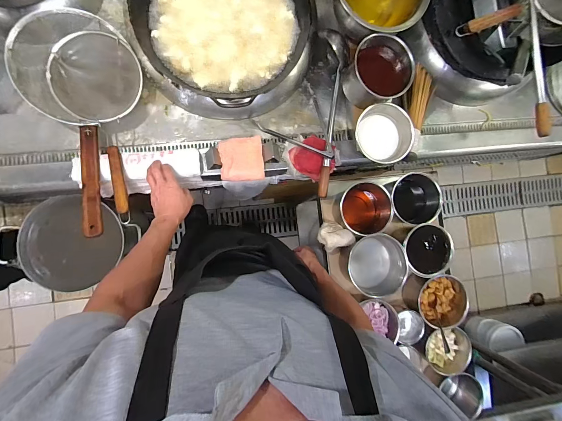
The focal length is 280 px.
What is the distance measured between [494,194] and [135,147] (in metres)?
2.008

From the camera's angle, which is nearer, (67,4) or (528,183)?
(67,4)

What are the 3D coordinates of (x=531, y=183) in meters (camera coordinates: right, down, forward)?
(1.586, -0.174, 1.743)

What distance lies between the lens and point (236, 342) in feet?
0.913

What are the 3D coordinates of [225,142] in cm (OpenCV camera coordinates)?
(-15.7, -19.2, 77.5)

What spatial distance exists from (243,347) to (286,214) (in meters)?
1.301

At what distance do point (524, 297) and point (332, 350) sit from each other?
6.477 ft

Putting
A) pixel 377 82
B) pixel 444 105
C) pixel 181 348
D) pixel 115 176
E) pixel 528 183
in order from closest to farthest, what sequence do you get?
pixel 181 348 → pixel 115 176 → pixel 377 82 → pixel 444 105 → pixel 528 183

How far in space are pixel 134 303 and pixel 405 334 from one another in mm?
758

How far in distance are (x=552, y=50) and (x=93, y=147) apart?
1.319 meters

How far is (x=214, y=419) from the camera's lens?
187mm

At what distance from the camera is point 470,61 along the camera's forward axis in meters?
0.850

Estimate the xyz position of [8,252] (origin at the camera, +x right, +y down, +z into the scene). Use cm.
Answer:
(-82.9, 12.8, 83.9)

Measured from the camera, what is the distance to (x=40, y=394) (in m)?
0.209

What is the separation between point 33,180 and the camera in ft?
2.402

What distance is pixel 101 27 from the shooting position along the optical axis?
0.746 m

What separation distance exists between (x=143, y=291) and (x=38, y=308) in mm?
1398

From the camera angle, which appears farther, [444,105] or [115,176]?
[444,105]

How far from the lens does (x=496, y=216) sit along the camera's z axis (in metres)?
1.694

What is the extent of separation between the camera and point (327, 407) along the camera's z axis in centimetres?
21.3

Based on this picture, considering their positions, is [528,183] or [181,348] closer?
[181,348]

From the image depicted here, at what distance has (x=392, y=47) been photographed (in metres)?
0.750

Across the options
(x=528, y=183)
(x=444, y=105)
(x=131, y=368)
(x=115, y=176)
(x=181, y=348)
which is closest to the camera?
(x=131, y=368)
